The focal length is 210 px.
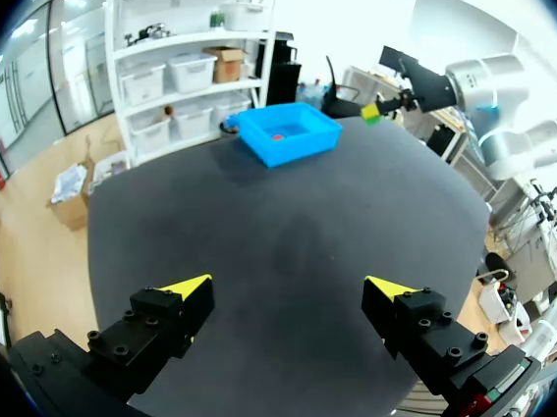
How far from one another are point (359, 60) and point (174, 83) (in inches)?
98.52

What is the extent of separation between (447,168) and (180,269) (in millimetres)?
963

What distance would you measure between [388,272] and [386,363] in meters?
0.17

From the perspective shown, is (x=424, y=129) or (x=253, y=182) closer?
(x=253, y=182)

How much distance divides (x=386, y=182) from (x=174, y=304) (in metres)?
0.55

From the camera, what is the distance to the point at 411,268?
0.33m

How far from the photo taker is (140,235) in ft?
0.98

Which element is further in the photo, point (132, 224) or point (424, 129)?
point (424, 129)

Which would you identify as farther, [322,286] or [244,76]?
[244,76]

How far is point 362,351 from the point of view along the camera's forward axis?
231 millimetres

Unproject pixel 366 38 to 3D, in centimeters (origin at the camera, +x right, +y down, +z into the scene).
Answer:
(122.8, -241.7, 200.1)

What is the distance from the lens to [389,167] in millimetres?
547

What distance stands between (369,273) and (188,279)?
0.966ft

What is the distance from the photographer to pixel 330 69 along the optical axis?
1.39 meters

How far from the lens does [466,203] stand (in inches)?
19.86

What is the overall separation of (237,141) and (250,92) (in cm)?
150.3

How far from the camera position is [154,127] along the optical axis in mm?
1194

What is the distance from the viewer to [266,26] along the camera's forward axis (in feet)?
3.96

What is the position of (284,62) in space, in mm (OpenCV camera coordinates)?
(39, -1342, 1562)

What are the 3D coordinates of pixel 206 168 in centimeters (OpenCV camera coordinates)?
(-15.8, -8.8, 43.2)

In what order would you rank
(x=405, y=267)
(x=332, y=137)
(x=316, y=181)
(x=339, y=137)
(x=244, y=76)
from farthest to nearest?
(x=244, y=76)
(x=339, y=137)
(x=332, y=137)
(x=316, y=181)
(x=405, y=267)

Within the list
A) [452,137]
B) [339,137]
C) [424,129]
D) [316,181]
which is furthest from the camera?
[424,129]

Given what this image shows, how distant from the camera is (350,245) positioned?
0.35m
